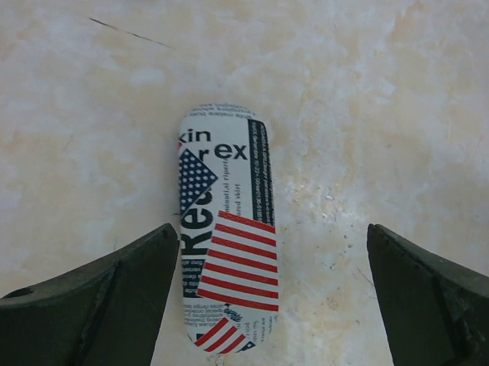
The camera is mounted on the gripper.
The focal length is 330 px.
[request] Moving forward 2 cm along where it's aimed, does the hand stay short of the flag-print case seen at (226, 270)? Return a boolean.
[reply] false
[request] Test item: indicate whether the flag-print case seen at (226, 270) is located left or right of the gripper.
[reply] Confirmed: left.
